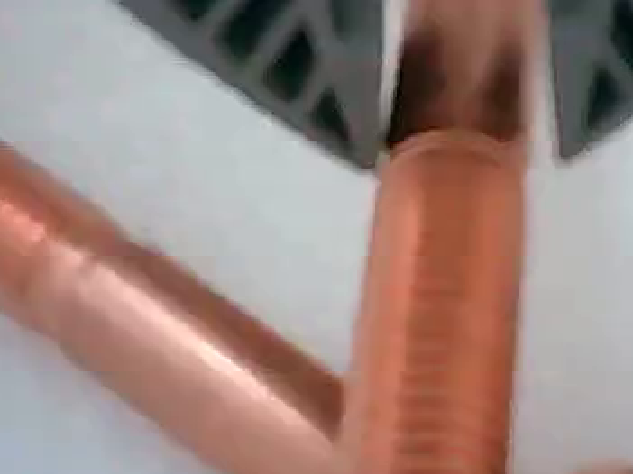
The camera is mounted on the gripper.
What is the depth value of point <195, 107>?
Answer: 12.5 centimetres
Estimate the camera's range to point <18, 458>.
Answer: 15.7 centimetres
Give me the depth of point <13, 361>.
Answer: 14.6 centimetres
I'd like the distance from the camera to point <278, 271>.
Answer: 13.5 centimetres
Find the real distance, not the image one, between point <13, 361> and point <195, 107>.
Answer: 6.0 centimetres
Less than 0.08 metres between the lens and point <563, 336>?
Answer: No
